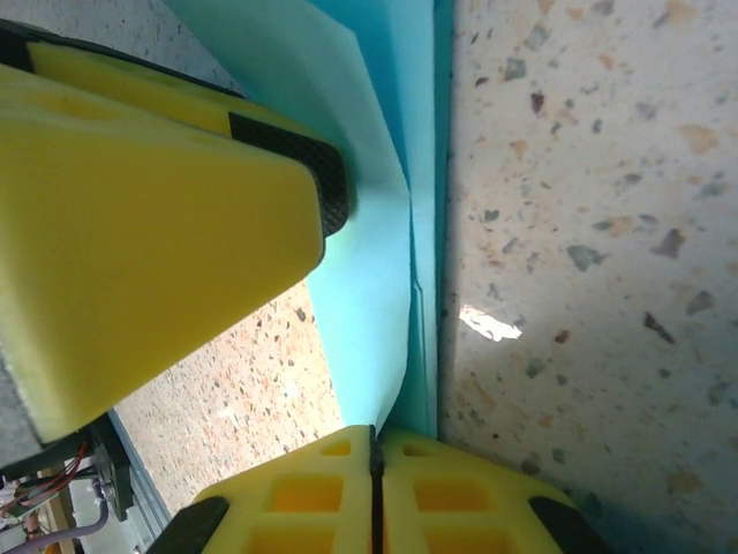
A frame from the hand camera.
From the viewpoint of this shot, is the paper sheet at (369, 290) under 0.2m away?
yes
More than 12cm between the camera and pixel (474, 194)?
no
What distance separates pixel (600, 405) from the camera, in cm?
about 6.1cm
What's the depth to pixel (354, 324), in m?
about 0.093m
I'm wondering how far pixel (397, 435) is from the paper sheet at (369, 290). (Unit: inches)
about 1.1in
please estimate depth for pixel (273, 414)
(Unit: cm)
about 13.5cm
